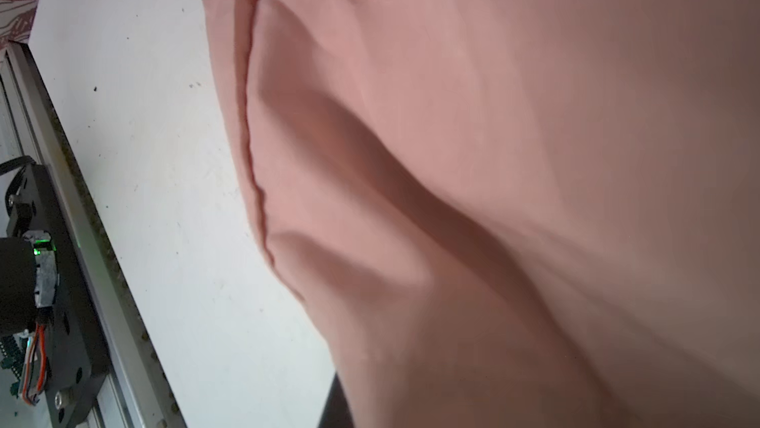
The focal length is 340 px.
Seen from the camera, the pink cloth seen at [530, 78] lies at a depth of 8 centimetres.
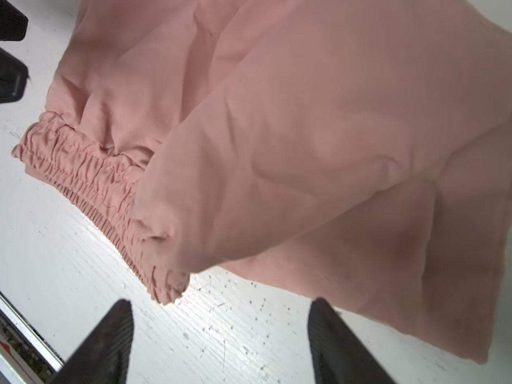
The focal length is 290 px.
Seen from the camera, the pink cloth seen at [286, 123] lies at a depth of 15 centimetres.
